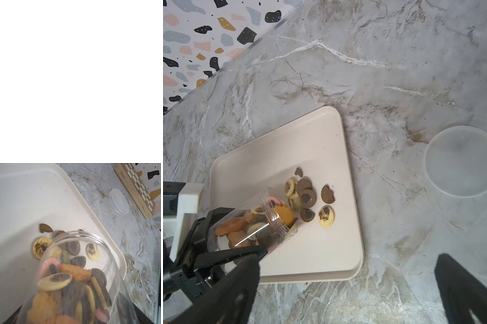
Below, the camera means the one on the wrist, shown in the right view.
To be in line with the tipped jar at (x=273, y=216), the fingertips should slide 4.5 inches left.
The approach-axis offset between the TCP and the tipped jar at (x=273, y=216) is 5.7 inches.
